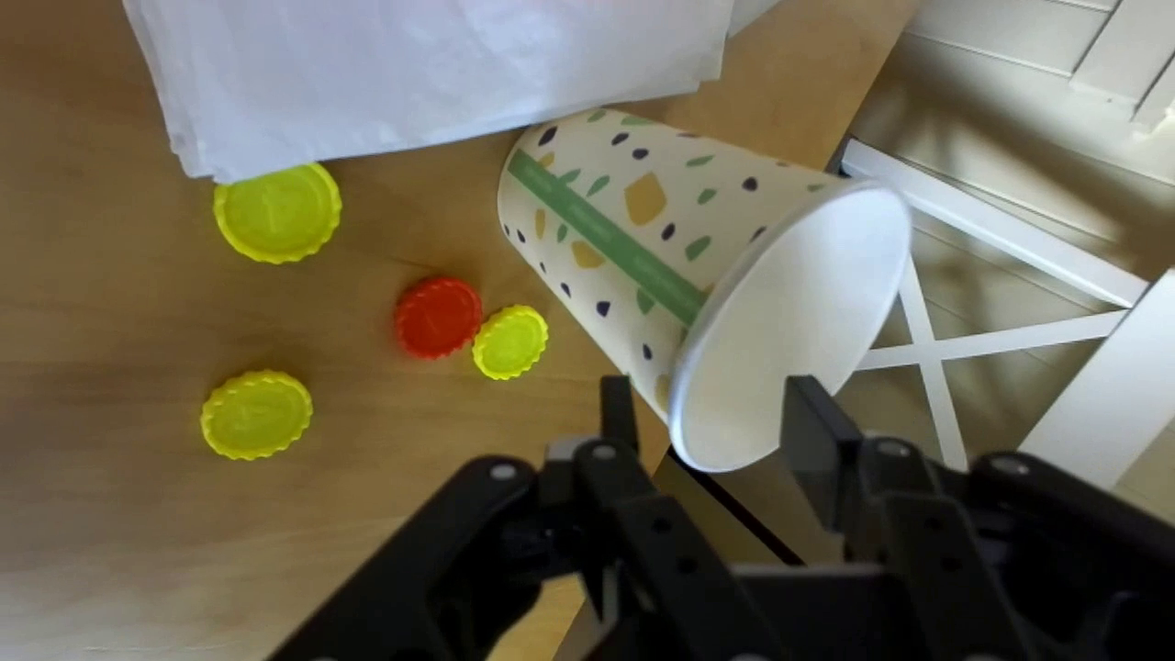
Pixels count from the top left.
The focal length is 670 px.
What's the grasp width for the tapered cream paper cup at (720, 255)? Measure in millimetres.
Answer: 71 millimetres
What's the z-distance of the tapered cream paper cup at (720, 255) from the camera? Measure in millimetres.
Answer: 152 millimetres
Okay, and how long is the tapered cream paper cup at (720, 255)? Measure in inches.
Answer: 4.5 inches
